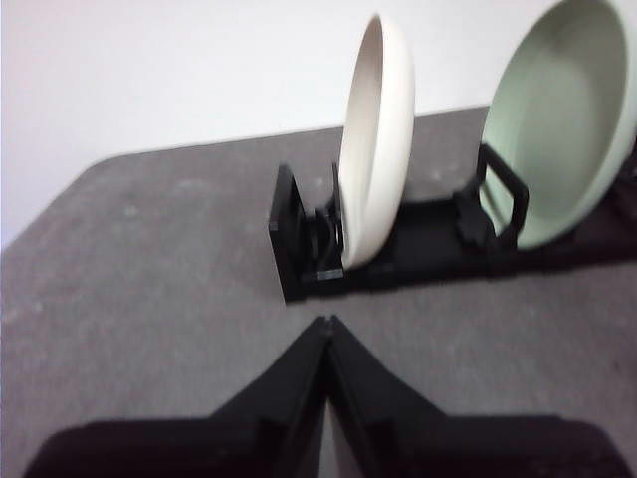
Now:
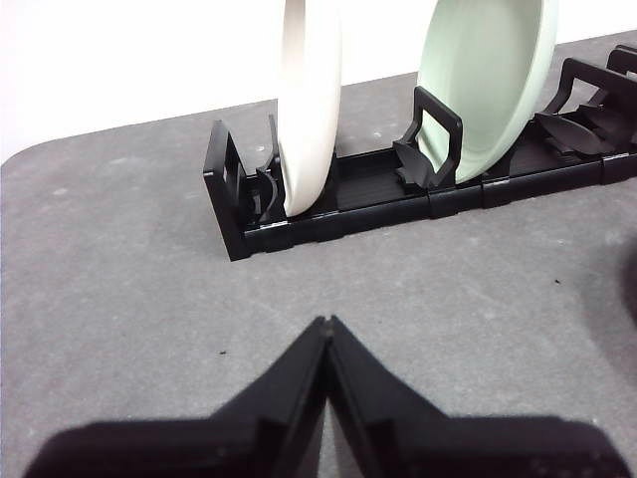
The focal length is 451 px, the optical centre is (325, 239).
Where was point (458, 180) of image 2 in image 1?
[519, 247]
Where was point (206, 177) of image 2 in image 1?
[271, 224]
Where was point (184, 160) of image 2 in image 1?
[246, 189]
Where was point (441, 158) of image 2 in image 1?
[503, 218]
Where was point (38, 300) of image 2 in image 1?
[107, 324]
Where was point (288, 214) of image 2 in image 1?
[345, 268]
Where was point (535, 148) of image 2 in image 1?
[602, 210]
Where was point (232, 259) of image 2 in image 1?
[287, 301]
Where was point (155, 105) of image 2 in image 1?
[222, 128]
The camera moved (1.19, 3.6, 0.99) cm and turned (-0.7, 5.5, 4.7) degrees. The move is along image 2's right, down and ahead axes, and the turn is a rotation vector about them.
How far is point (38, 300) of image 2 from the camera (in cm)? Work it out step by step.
Same point in image 1: (107, 324)
Lens distortion: small
With the camera's turn undone = (107, 324) rotated by (0.7, -5.5, -4.7) degrees = (60, 343)
Shift in y = 343 − 300 = 43 px
Pixels from centre = 343 − 239 = 104 px
Depth = (focal length × move down − pixels from centre × move ahead) ÷ shift = (451 × 3.6 − 104 × 0.99) ÷ 43 = (1623.6 − 102.96) ÷ 43 = 1520.64 ÷ 43 = 35.4 cm
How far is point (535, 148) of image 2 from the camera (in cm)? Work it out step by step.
Same point in image 1: (602, 210)
Lens distortion: small
With the camera's turn undone = (602, 210) rotated by (0.7, -5.5, -4.7) degrees = (543, 186)
Shift in y = 186 − 148 = 38 px
Pixels from centre = 186 − 239 = -53 px
Depth = (focal length × move down − pixels from centre × move ahead) ÷ shift = (451 × 3.6 − (-53) × 0.99) ÷ 38 = (1623.6 − (-52.47)) ÷ 38 = 1676.07 ÷ 38 = 44.1 cm
